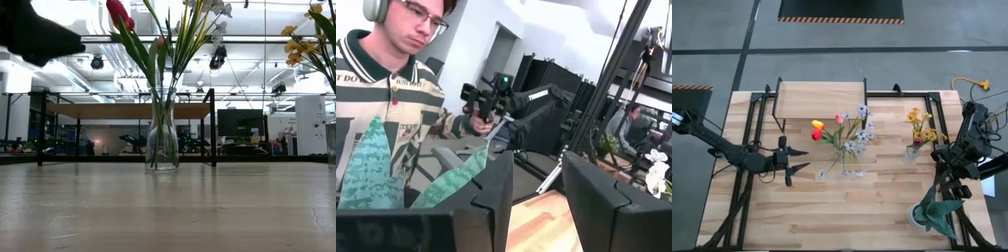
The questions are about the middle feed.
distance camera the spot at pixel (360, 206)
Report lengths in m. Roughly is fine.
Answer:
0.16m or so.
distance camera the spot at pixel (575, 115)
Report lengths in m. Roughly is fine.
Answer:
1.95m or so.
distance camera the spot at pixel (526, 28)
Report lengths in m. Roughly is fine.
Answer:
4.78m or so.
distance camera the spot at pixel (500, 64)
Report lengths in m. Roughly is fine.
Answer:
5.03m or so.
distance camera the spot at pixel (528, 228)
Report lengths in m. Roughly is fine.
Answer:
0.54m or so.
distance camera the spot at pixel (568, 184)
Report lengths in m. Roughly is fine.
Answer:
0.09m or so.
